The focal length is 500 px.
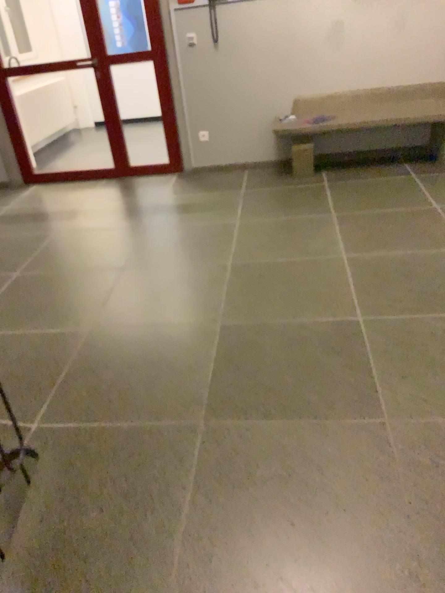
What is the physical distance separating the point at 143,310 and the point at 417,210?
6.70 feet

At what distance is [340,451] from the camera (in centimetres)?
172

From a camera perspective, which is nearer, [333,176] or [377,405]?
[377,405]

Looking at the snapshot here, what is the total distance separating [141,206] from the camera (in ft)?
13.7

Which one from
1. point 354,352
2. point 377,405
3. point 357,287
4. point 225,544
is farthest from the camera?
point 357,287

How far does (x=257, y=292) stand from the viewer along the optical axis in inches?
107

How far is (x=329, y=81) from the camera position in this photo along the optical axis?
4336 mm

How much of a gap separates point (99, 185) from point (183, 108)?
3.51 ft

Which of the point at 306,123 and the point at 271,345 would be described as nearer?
the point at 271,345

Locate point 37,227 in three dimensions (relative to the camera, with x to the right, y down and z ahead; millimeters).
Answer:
(-1495, -512, 4031)

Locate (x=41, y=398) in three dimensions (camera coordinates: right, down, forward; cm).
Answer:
(-78, 47, 216)

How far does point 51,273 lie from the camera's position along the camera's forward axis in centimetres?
324

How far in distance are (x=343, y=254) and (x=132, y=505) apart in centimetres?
194

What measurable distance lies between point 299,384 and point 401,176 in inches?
106

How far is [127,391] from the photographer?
7.02 feet

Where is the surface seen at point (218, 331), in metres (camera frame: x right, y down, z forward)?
(-0.02, 0.20, 2.44)

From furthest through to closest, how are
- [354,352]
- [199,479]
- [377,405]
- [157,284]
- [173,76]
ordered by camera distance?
[173,76] → [157,284] → [354,352] → [377,405] → [199,479]

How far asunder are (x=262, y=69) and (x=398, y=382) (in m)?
3.31

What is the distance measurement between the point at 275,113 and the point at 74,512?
3.82 metres

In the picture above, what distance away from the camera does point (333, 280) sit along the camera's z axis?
2.74 m

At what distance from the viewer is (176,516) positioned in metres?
1.58

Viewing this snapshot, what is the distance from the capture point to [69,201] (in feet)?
14.7
